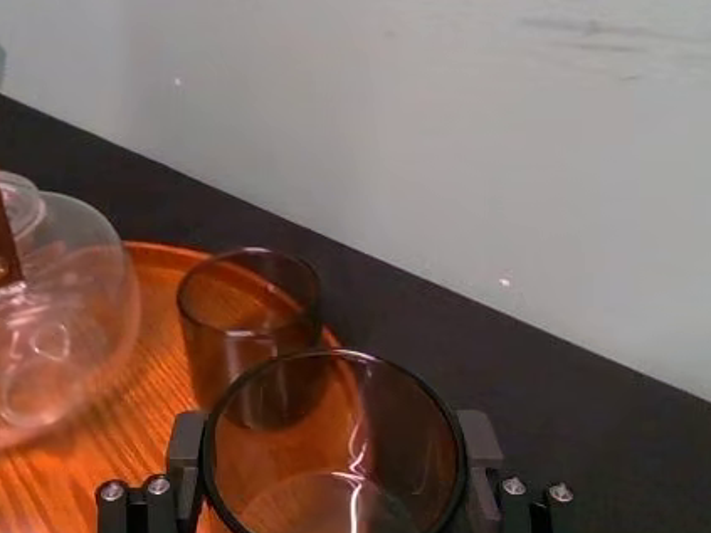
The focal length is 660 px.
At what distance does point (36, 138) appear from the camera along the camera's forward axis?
25.39 inches

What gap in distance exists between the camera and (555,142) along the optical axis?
344 mm

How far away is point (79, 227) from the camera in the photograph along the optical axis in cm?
31.8

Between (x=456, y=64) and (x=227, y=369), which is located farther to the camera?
(x=456, y=64)

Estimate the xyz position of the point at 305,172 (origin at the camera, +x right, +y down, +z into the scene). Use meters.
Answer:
(-0.037, -0.068, 0.476)

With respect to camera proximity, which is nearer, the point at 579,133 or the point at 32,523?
the point at 32,523

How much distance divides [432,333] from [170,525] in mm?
251

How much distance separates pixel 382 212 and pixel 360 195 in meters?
0.020

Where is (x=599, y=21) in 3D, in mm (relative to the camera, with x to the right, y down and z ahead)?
(111, -112, 304)

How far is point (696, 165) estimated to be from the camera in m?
0.306

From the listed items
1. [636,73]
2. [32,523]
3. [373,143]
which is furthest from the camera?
[373,143]

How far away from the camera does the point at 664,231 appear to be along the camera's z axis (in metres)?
0.328

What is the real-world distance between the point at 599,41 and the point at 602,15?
0.45 inches

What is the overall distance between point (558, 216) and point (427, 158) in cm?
8.5

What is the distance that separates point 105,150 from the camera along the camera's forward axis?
61.7 centimetres

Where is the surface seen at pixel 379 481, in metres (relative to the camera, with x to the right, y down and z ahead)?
(0.007, 0.065, 0.204)

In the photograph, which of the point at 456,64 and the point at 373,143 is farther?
the point at 373,143

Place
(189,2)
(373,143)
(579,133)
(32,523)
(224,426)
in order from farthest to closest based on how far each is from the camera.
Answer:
(189,2)
(373,143)
(579,133)
(32,523)
(224,426)

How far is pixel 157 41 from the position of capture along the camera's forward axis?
52.5 centimetres

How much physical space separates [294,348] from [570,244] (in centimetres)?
16.4

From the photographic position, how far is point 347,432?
20.4 cm

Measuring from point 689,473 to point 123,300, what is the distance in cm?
26.9

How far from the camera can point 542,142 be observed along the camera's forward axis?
34.9 cm
